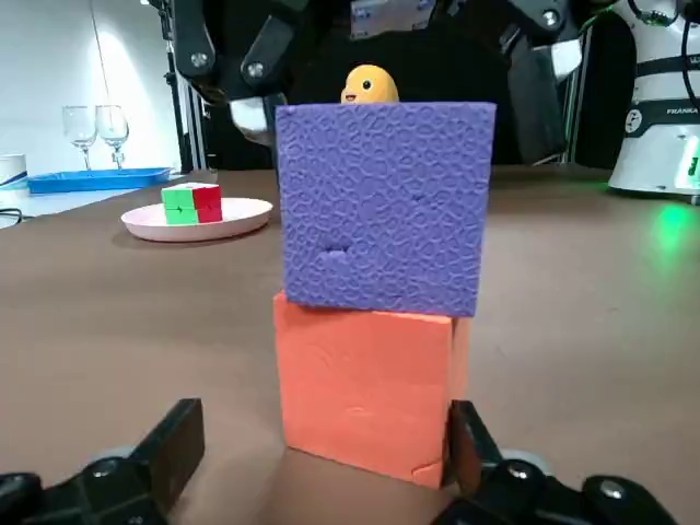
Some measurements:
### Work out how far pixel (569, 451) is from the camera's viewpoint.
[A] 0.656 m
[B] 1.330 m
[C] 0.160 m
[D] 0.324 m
C

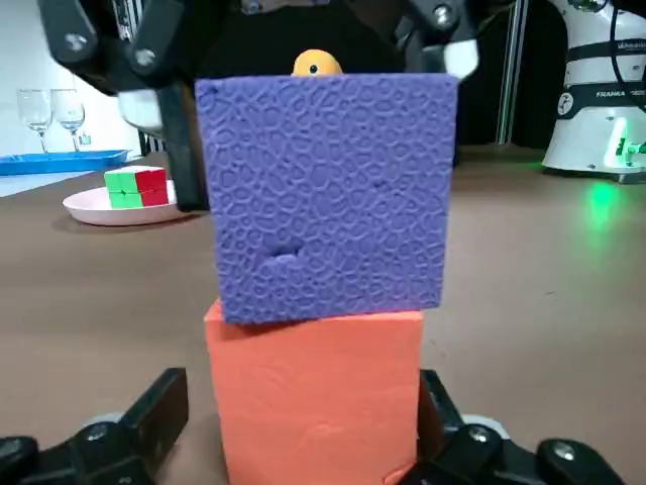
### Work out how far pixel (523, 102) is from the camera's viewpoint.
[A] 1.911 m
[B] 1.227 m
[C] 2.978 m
B

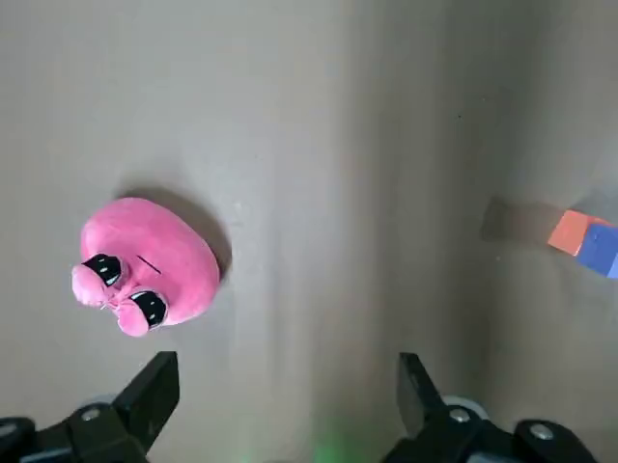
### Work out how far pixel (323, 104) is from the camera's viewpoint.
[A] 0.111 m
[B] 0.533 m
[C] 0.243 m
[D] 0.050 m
B

